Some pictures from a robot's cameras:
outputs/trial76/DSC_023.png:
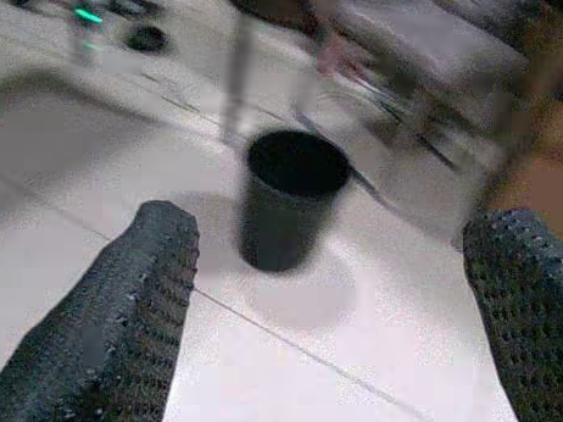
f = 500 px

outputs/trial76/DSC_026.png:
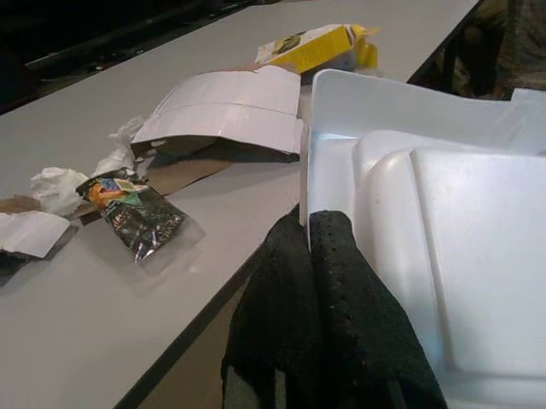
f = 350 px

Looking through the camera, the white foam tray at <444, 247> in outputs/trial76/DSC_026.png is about 99 mm away.
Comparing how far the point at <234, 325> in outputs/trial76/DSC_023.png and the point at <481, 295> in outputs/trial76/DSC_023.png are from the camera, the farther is the point at <234, 325> in outputs/trial76/DSC_023.png.
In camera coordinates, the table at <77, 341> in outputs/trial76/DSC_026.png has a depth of 223 mm.
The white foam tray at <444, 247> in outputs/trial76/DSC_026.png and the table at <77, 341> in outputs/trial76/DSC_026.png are 228 mm apart.
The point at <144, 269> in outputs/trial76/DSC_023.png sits 73 mm from the camera.
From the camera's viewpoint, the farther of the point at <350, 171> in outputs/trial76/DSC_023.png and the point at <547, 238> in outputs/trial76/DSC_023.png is the point at <350, 171> in outputs/trial76/DSC_023.png.
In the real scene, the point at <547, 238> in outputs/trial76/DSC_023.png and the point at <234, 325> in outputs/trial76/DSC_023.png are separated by 977 mm, point to point.
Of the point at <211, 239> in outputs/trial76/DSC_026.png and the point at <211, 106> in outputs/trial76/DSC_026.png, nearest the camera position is the point at <211, 239> in outputs/trial76/DSC_026.png.
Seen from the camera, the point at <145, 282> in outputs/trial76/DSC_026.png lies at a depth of 252 mm.
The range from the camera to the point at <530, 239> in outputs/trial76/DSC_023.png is 80 mm.
